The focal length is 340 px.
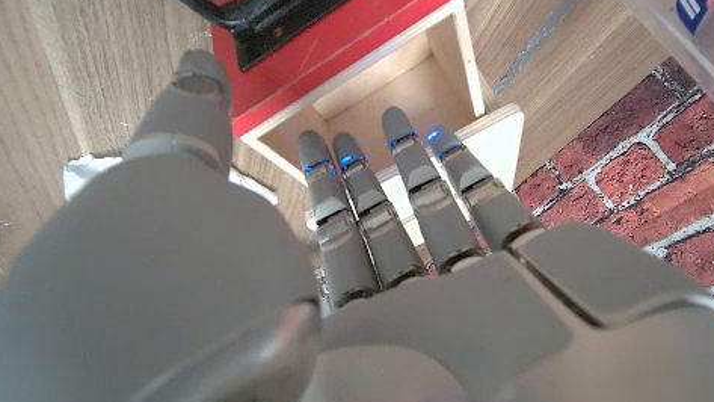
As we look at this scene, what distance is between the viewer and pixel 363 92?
23.9cm

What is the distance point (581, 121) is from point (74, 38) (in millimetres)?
565

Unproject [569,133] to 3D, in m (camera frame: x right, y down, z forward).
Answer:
(0.336, -0.097, 0.499)

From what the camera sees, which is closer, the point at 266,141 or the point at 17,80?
the point at 266,141

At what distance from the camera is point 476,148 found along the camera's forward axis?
0.21 m

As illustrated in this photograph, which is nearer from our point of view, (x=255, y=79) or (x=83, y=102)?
(x=255, y=79)

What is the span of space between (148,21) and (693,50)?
0.29 meters

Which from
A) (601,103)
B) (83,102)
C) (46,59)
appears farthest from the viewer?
(601,103)

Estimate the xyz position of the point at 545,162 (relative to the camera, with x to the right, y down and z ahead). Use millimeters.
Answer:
(333, -62, 561)

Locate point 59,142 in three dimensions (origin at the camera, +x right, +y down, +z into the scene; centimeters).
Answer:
(-20.2, -3.7, 25.2)

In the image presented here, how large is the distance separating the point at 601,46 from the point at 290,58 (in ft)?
1.21

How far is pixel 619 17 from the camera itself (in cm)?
31.2

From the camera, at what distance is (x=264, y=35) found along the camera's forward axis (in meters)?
0.16

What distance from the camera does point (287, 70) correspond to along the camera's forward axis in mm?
150

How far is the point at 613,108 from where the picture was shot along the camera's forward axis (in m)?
0.47

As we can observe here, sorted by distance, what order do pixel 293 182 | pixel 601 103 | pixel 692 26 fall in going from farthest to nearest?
pixel 601 103, pixel 293 182, pixel 692 26

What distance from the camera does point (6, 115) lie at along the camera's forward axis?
22.5 cm

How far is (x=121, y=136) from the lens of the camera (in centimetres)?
26.2

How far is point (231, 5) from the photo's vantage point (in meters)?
0.16

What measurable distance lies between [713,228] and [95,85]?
2.087 ft

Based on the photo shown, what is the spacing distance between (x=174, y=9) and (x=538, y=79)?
1.128 ft

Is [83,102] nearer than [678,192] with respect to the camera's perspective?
Yes

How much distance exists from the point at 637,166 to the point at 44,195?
2.199ft
